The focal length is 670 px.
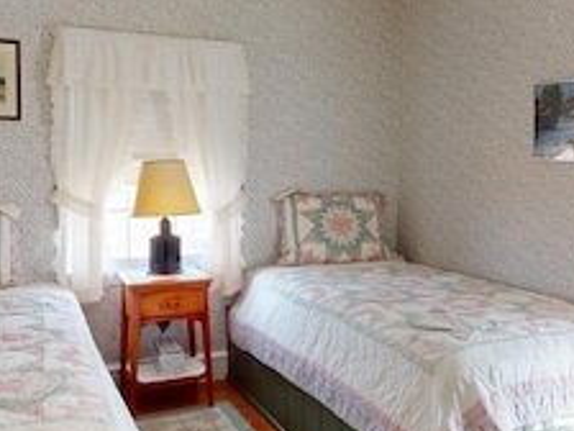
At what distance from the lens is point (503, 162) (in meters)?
3.36

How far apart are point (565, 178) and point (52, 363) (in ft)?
7.30

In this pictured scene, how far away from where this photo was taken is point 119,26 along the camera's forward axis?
366 cm

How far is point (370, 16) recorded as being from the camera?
165 inches

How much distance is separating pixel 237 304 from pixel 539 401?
208cm

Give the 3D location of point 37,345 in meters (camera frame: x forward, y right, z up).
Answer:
(2.33, -0.83, -0.43)

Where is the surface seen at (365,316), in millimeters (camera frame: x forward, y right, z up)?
(2630, 314, -392)

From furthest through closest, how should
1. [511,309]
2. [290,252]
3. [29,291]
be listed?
[290,252], [29,291], [511,309]

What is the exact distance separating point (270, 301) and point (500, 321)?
1.25m

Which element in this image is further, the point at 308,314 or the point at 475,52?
the point at 475,52

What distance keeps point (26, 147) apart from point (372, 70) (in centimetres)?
209

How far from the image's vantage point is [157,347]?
3.88m

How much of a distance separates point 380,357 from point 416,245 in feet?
6.18

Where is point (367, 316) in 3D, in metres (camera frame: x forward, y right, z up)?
(2.63, 0.32, -0.39)

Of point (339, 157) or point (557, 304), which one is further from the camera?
point (339, 157)

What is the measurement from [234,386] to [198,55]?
1.88 m

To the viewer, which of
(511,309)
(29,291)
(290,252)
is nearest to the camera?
(511,309)

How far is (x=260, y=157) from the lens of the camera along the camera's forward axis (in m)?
3.97

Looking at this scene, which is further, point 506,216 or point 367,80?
point 367,80

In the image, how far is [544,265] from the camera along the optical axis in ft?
10.1

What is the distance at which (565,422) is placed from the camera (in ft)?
6.87

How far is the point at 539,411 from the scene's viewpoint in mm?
2043

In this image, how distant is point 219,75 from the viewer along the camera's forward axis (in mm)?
3776
